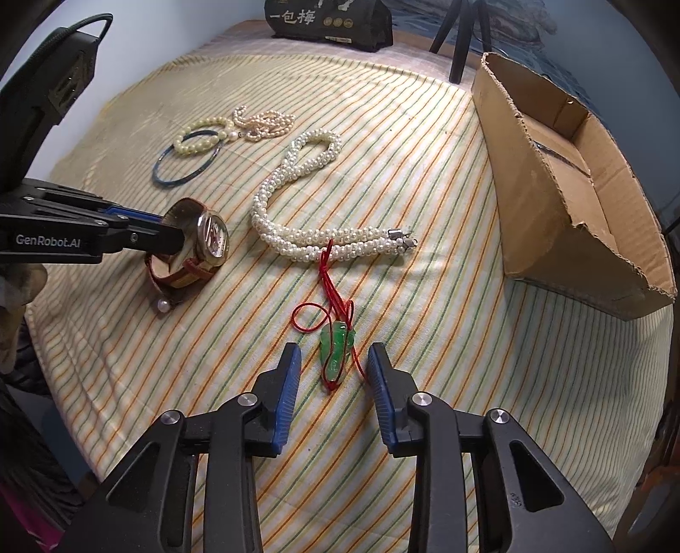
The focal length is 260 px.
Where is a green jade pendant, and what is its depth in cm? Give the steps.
Pixel: (341, 334)
Edge pixels: (331, 381), (339, 320)
Span in pixels = sqrt((339 - 331)^2 + (381 - 320)^2) = 62 px
True span ≈ 3.0 cm
Depth = focal length * true span / span in pixels = 260 * 3.0 / 62 = 12.6 cm
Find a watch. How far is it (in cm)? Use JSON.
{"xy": [175, 273], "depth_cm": 12.6}
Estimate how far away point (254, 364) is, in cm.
12.3
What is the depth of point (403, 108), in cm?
19.7
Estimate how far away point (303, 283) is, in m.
0.138
